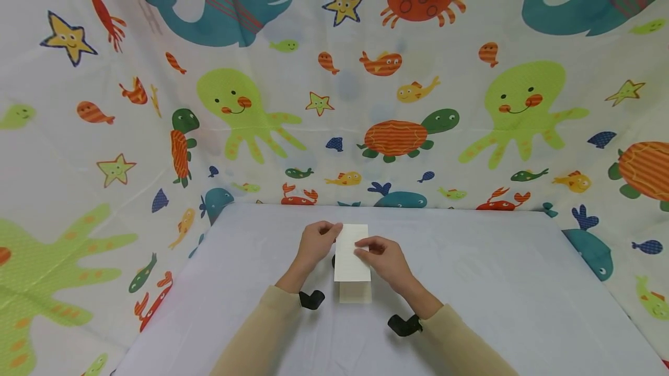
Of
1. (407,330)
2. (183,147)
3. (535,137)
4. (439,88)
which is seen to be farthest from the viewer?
(183,147)

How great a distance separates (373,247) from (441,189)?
0.318 metres

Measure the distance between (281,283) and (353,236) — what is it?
180 mm

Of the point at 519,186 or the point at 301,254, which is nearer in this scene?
the point at 301,254

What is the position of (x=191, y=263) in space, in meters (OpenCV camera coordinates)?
(-0.395, 0.222, 0.651)

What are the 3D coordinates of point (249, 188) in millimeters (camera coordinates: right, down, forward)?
(-289, -2, 777)

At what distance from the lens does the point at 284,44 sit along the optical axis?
1.531 ft

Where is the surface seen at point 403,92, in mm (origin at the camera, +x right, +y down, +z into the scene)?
(132, -223, 510)

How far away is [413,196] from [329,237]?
34.4 cm

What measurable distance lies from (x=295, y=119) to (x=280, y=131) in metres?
0.061

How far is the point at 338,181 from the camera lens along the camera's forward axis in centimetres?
71.9

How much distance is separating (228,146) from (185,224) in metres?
0.245

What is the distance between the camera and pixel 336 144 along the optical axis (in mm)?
621

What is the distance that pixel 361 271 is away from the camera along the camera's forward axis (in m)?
0.483

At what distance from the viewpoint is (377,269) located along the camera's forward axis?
456 millimetres

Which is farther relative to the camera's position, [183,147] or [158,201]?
[183,147]

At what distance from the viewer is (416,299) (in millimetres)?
425

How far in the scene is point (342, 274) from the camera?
1.585 feet

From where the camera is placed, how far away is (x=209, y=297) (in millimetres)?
591

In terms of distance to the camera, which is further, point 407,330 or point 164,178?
point 164,178

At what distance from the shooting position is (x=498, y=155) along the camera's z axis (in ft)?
1.955

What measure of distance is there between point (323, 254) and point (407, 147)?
13.86 inches

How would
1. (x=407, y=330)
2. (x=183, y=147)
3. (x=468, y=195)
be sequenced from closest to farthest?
(x=407, y=330) < (x=183, y=147) < (x=468, y=195)
